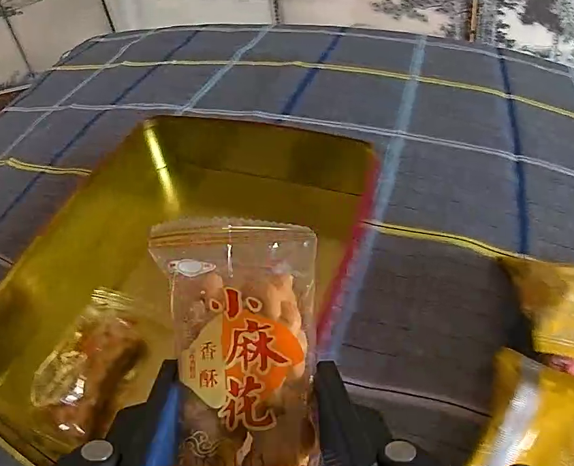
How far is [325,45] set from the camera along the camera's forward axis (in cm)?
47.2

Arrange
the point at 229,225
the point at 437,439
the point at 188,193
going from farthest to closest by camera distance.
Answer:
the point at 188,193, the point at 437,439, the point at 229,225

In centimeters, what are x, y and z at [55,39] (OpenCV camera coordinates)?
(-75.9, -67.5, 114.9)

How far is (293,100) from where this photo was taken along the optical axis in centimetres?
38.7

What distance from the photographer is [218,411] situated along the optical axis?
100mm

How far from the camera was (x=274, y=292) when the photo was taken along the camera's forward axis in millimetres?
121

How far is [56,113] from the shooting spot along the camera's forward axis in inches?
17.50

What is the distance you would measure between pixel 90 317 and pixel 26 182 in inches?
8.73

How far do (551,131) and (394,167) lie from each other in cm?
17.8

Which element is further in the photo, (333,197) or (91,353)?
(333,197)

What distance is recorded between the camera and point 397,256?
251 mm

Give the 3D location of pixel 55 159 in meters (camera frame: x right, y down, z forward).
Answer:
(-0.230, -0.078, 0.370)

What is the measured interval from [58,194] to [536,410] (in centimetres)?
37.9

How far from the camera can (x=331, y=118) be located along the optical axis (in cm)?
35.9

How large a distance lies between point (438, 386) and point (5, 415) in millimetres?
245

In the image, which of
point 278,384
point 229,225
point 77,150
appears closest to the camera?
point 278,384

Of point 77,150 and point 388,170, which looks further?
point 77,150

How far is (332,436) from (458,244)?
197 millimetres

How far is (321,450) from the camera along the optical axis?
9.7 centimetres

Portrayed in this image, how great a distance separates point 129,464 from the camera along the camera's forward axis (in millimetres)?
70

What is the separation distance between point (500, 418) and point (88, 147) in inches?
15.73

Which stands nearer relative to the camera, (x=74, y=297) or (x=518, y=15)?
(x=74, y=297)

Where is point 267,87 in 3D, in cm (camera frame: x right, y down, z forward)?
(-1.7, -14.9, 41.0)
